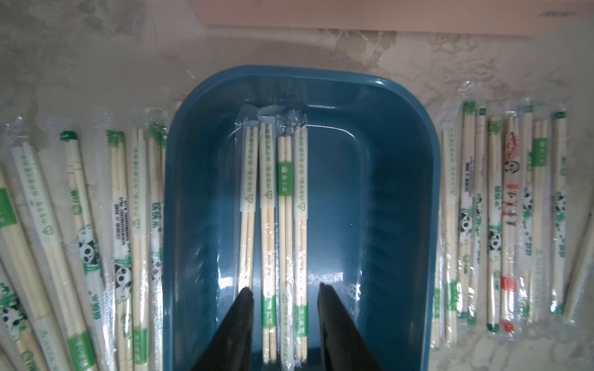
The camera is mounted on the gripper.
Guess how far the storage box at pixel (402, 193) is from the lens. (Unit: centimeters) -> The storage box at pixel (402, 193) sits about 15.4 cm away.
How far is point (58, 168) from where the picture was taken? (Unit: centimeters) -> Its depth is about 16.1 cm.
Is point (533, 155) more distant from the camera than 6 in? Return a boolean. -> True
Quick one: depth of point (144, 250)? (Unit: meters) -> About 0.168 m.
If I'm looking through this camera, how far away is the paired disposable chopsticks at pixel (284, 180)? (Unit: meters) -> About 0.168 m from the camera.
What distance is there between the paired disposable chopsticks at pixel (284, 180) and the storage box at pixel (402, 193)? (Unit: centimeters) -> That's roughly 9.0 cm.
